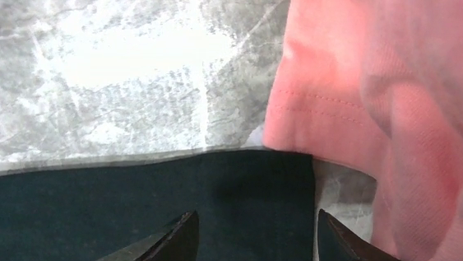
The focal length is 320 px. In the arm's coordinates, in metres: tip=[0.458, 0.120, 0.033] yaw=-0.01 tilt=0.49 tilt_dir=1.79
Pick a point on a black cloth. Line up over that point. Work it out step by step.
Black cloth: pixel (62, 218)
Going straight down, the gripper lands at: (262, 202)
Offset right in the image ≈ -0.115 m
Offset up in the image ≈ -0.016 m
Image right, in the arm's axes = (cos(yaw), sin(yaw)) = (cos(-0.01), sin(-0.01)) = (1.000, -0.010)
Image up, in the arm's axes = (-sin(yaw), cos(yaw)) = (0.010, 1.000)
Move = offset right * image right + offset up * image up = -0.115 * (1.000, -0.010) + (-0.016) * (0.010, 1.000) = (-0.115, -0.015) m
New position = tip + move = (0.458, 0.120) + (-0.115, -0.015) = (0.343, 0.105) m
Length of the move = sqrt((-0.115)^2 + (-0.015)^2) = 0.116 m
Lined up before moving (within 0.02 m)? 0.116 >= 0.02, so no
